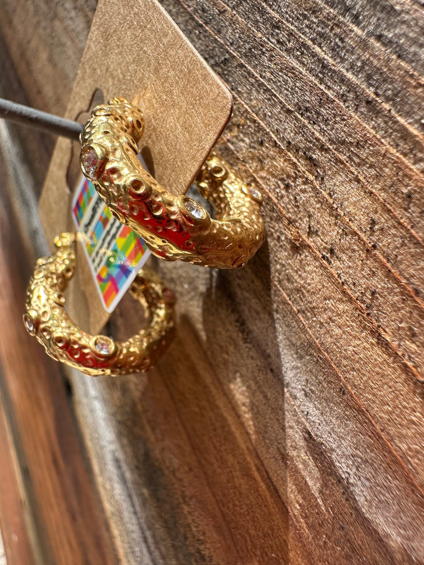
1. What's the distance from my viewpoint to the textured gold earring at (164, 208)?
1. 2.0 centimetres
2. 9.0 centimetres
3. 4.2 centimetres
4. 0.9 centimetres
2
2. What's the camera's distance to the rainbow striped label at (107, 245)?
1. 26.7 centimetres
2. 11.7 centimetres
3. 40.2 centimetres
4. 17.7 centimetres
2
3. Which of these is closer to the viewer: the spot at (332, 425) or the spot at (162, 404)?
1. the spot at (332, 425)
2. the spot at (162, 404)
1
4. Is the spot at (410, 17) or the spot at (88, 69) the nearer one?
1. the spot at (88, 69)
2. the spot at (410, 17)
2
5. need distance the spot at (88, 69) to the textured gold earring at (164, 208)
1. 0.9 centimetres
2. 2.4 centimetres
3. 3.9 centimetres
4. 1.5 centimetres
3
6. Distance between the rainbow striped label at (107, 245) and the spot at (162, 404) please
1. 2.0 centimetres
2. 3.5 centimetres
2
